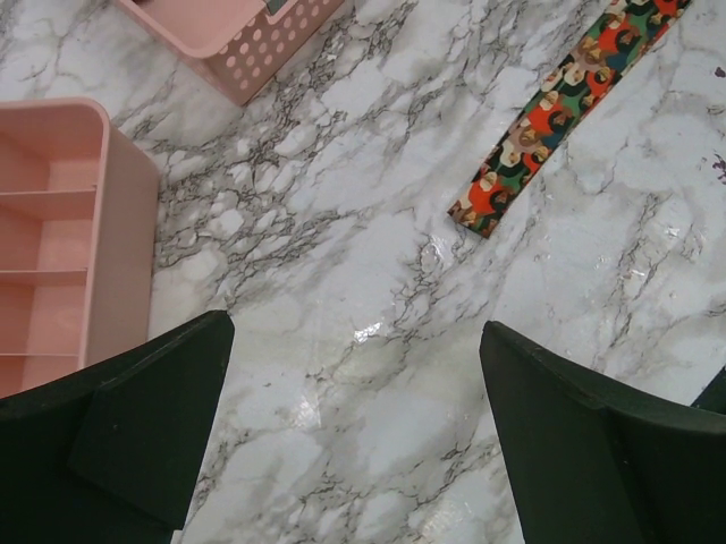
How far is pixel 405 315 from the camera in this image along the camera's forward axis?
0.35m

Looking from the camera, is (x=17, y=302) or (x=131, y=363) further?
(x=17, y=302)

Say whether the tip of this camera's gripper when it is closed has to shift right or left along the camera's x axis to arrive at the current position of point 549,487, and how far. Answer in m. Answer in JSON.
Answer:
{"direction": "right", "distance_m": 0.044}

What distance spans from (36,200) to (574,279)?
0.42m

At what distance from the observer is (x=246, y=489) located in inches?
13.39

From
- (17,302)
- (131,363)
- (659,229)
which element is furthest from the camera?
(17,302)

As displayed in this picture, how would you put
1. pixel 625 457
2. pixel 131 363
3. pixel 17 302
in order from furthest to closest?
pixel 17 302
pixel 131 363
pixel 625 457

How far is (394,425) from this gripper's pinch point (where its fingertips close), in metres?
0.21

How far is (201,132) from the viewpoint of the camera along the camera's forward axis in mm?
396

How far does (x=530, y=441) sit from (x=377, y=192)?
0.29m

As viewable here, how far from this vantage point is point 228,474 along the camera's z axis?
34.3cm

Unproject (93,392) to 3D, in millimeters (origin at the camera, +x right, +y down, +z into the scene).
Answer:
(-51, 22, 82)

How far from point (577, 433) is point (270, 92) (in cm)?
39.1

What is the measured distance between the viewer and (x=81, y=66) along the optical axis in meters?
0.42

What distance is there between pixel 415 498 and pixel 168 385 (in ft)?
0.89

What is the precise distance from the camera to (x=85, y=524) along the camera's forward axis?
7.9cm

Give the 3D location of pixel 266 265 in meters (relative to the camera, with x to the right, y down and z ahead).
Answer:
(-0.083, -0.010, 0.368)

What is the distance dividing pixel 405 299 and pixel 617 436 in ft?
0.94

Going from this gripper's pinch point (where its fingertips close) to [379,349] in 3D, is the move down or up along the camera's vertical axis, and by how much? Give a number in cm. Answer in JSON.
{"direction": "down", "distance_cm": 3.8}

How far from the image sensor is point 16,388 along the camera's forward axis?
1.189 ft

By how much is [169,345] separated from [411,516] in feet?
0.91

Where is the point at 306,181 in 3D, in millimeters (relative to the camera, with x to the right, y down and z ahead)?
(-50, -81, 377)

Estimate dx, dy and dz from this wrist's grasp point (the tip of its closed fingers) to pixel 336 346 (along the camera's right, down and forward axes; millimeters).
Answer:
(-17, 36, 202)

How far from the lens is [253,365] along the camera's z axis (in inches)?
14.00

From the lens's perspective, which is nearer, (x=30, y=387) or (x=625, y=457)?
(x=625, y=457)

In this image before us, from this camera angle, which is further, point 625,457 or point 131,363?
point 131,363

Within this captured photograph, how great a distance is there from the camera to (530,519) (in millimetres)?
101
